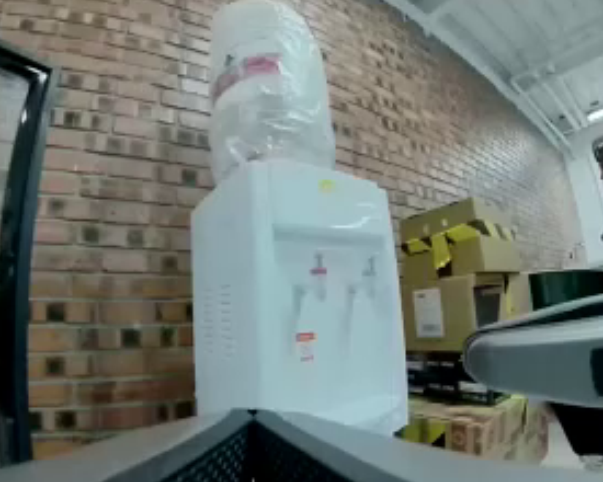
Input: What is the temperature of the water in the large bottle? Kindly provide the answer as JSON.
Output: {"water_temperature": null, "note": "The temperature cannot be determined from the photo."}
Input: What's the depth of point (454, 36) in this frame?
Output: Point (454, 36) is at a depth of 254.7 centimeters.
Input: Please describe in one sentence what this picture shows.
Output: The picture shows a white water dispenser with a plastic-wrapped bottle on top, standing against a brick wall with cardboard boxes stacked nearby.
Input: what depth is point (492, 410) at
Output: In camera coordinates, point (492, 410) has a depth of 80.1 centimeters.
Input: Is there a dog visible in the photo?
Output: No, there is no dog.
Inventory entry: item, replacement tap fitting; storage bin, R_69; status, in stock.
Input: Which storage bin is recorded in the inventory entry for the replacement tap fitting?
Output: The recorded storage bin is R_69.
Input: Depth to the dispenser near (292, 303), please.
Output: The dispenser near (292, 303) is at a depth of 48.5 centimeters.
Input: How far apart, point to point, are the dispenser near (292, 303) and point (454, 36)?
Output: From the dispenser near (292, 303) to point (454, 36) it is 309.3 centimeters.
